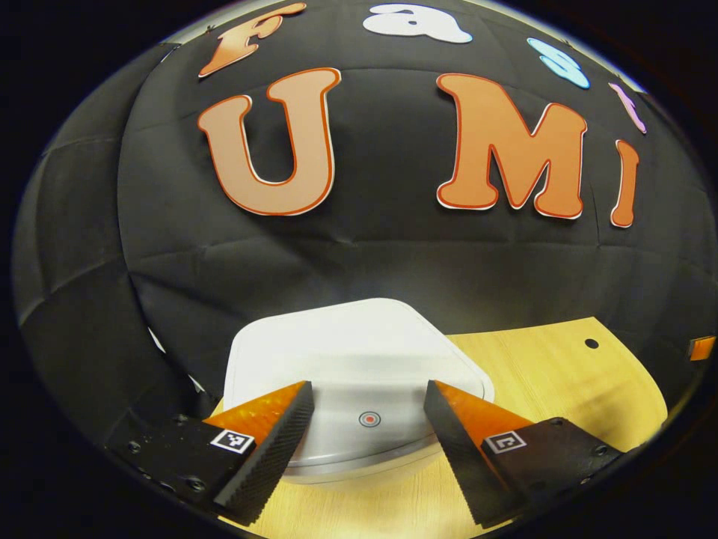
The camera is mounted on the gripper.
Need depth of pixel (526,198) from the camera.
37.2 centimetres
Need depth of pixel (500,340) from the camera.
57.2 centimetres
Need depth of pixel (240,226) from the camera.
46.4 centimetres
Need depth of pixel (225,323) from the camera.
61.0 centimetres
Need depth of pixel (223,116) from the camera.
32.0 centimetres
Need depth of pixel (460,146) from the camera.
33.8 centimetres
